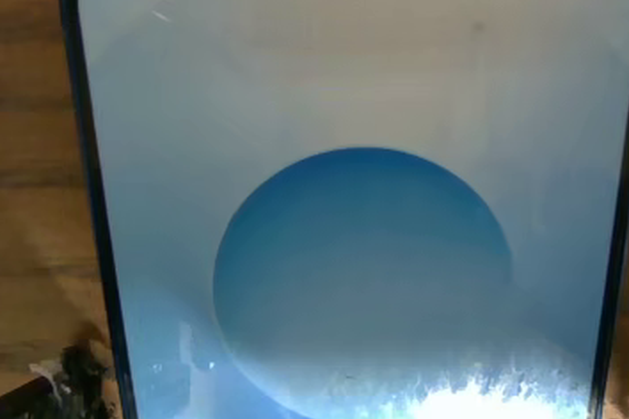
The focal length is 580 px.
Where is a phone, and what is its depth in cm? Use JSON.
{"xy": [361, 82], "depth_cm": 7.4}
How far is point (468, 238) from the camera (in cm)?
8.1
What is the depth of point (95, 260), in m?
0.089
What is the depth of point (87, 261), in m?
0.089
